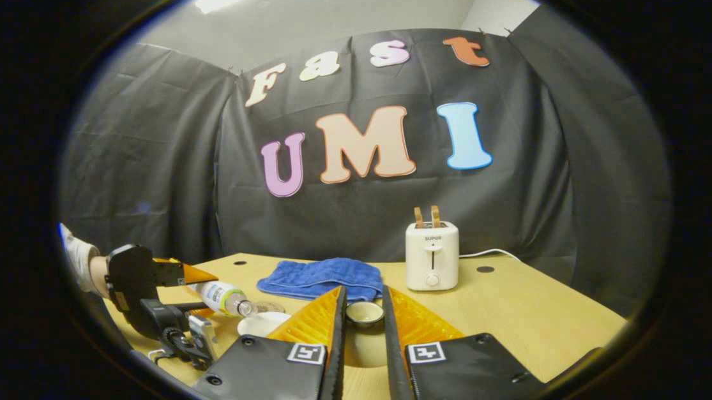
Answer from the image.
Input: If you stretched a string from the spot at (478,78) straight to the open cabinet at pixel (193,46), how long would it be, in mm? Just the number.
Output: no open cabinet visible
Input: What's the depth to the white toaster, in mm? Just the number.
Output: 393
Input: Range to the bottle, in mm? Just the number.
Output: 192
